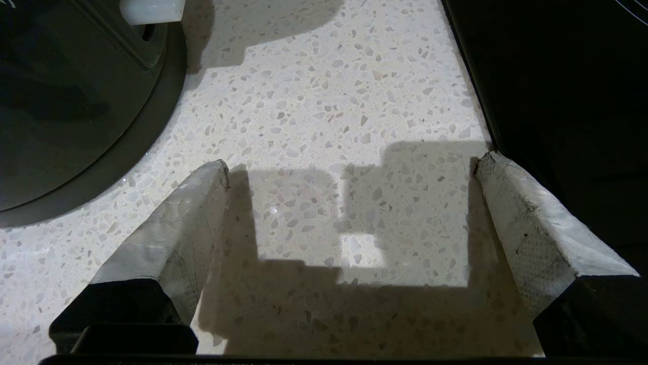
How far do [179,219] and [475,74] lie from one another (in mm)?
131

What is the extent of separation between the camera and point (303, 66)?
15.7 centimetres

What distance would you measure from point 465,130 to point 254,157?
92 millimetres

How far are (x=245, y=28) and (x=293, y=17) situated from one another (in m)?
0.03

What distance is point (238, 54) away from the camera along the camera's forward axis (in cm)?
16.4

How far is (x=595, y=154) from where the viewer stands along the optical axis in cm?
12.1

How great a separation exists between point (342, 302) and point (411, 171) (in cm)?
6.0

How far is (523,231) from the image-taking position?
6.6cm

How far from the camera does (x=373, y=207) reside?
0.14m

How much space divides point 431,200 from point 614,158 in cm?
6.6

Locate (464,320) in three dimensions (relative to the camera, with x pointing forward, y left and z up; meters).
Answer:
(0.122, -0.051, -0.049)

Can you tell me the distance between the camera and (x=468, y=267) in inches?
4.99

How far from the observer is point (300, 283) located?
13.3 cm

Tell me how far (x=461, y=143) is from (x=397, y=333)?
3.18 inches

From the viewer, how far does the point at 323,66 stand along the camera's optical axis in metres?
0.16

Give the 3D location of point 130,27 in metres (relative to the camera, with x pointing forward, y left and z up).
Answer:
(0.124, 0.075, 0.061)

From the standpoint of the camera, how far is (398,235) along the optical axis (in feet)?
0.44

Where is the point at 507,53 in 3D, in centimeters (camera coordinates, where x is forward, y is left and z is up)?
(14.0, -7.7, 5.8)
